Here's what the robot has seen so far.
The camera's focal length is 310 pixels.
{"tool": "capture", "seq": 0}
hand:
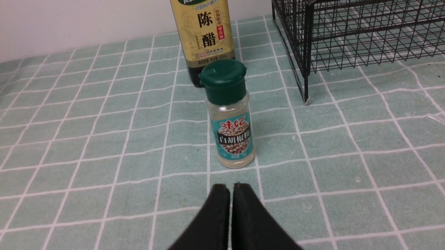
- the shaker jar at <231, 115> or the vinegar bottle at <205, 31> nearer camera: The shaker jar
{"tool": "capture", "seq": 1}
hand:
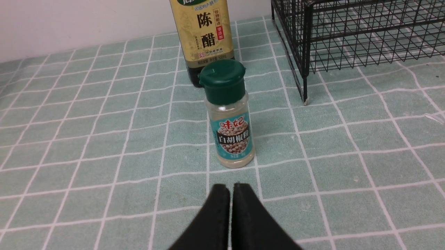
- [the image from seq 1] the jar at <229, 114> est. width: 0.035m
